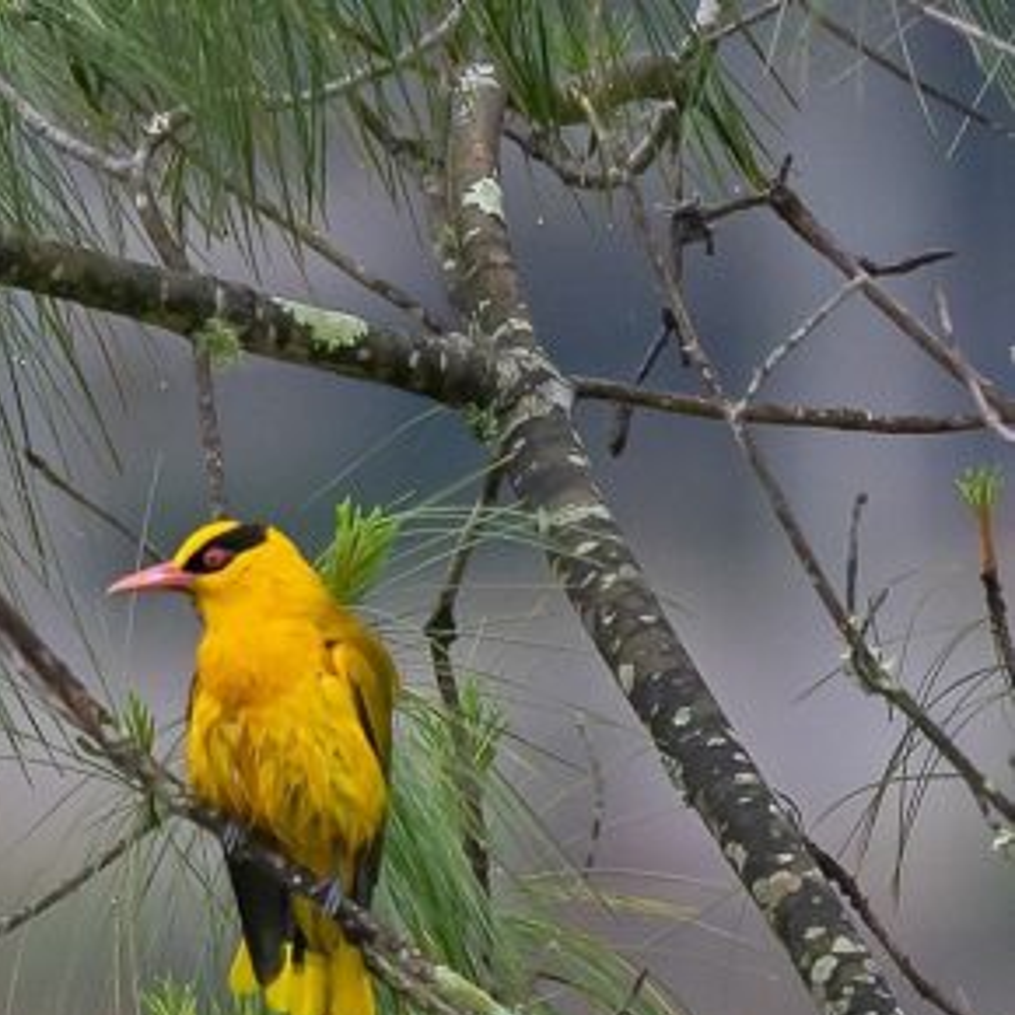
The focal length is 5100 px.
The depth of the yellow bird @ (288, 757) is 192 centimetres.
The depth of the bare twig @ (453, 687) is 196 centimetres.
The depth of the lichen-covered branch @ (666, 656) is 195 centimetres.
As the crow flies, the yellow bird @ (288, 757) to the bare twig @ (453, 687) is 8 centimetres.
